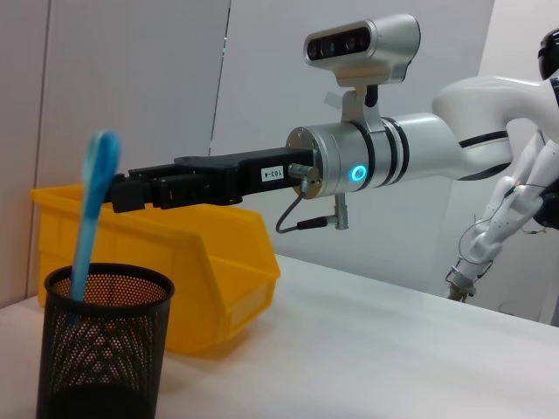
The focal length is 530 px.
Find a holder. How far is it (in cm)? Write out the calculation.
Position in the image: (105, 340)
Edges: (43, 339), (164, 347)
Apparent size = √((164 - 43)² + (347 - 339)²) = 121 px
Actual size ≈ 7.5 cm
Distance from the camera = focal length × actual size / apparent size = 530 × 7.5 / 121 = 32.9 cm
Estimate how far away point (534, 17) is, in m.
2.188
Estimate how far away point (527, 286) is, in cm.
246.3
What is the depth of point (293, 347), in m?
0.546
